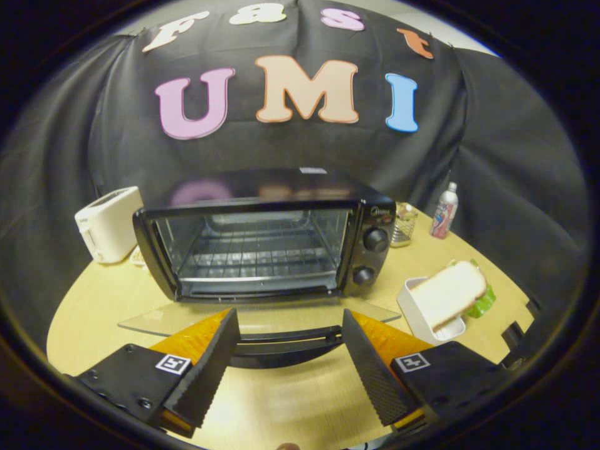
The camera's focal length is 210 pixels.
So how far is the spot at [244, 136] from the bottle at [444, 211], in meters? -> about 0.683 meters
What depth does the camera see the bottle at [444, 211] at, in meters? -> about 0.495 meters
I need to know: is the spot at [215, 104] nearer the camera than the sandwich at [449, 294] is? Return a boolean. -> false
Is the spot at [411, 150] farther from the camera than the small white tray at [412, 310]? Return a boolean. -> true
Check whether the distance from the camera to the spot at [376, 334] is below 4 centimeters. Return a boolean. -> false
